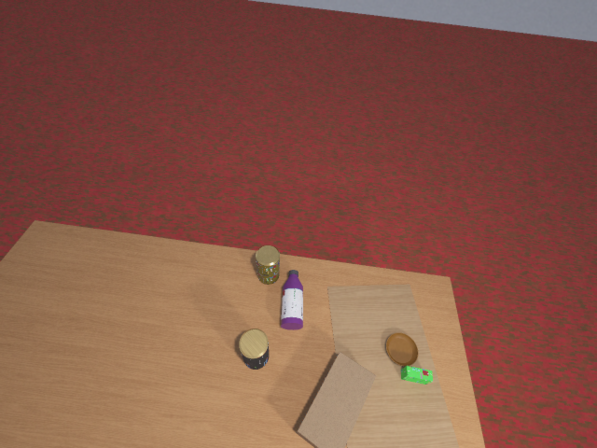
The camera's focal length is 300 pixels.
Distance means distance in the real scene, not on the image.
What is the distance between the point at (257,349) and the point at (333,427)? 0.225 m.
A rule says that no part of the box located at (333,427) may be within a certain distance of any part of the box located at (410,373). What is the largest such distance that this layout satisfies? 0.083 m.
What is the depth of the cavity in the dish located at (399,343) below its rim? 0.013 m.
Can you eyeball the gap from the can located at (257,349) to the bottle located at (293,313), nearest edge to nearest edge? 0.059 m.
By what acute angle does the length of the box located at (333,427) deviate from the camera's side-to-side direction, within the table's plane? 57 deg.
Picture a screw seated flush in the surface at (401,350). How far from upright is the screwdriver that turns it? 0 deg.
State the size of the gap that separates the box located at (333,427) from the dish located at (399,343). 0.079 m.
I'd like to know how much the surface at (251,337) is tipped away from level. 0 deg.
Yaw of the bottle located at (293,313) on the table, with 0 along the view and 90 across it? 4 deg.
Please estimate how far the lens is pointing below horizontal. 53 deg.
